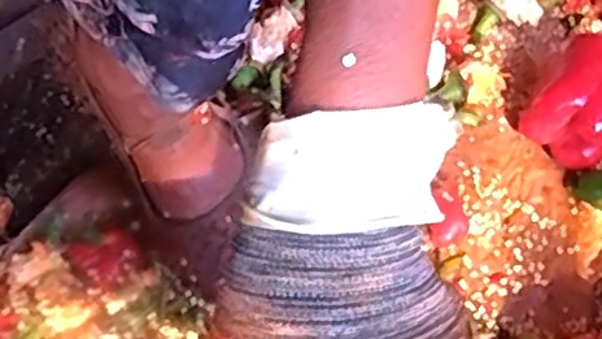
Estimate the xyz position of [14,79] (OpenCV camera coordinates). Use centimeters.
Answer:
(-20.8, -6.5, 57.9)

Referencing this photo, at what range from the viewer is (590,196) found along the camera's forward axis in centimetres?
51.7

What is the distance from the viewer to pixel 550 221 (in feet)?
1.717

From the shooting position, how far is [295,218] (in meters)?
0.259

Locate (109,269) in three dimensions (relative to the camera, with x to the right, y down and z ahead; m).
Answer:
(-0.114, 0.059, 0.474)

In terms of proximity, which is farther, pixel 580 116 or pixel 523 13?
pixel 523 13

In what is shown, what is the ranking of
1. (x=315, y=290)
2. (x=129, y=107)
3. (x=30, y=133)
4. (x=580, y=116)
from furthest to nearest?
(x=30, y=133) > (x=580, y=116) > (x=129, y=107) > (x=315, y=290)

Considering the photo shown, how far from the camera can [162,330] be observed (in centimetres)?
46.1

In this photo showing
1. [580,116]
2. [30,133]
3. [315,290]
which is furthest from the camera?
[30,133]

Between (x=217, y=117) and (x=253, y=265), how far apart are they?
227mm

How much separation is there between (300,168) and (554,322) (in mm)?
292

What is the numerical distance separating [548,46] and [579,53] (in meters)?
0.093

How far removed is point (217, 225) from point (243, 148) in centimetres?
5.4

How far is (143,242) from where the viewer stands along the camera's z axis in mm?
496

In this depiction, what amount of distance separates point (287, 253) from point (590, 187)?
321mm

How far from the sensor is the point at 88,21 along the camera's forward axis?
33.0 cm

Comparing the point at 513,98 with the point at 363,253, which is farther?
the point at 513,98

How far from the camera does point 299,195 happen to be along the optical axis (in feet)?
0.851

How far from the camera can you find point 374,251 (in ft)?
0.875

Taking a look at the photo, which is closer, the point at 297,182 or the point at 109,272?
the point at 297,182

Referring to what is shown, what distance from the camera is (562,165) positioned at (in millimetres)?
537

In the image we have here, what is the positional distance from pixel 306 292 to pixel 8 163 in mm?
356

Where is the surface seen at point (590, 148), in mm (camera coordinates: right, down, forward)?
(190, -14, 505)
